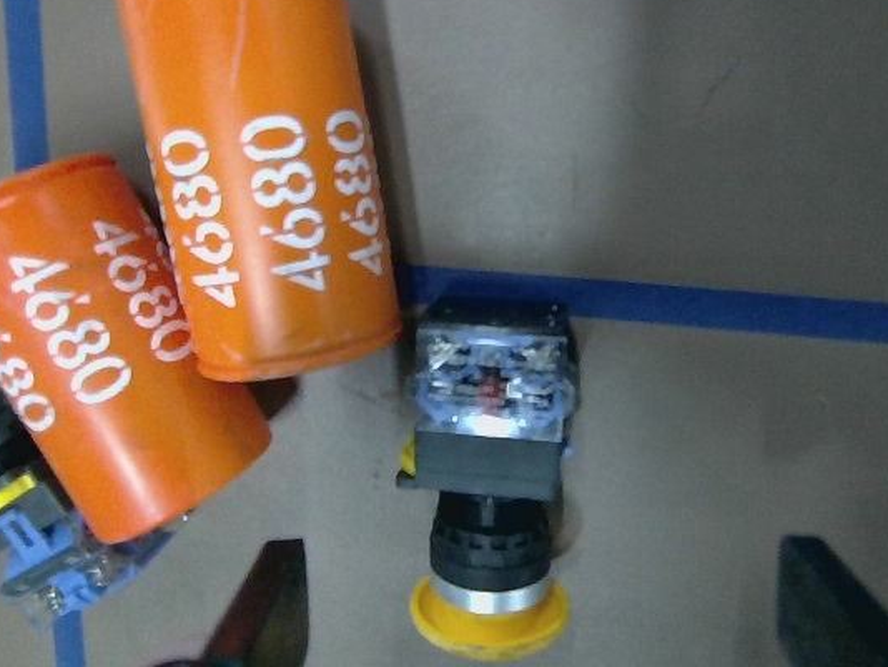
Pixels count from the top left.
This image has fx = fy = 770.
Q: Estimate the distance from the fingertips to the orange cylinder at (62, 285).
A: roughly 11.4 centimeters
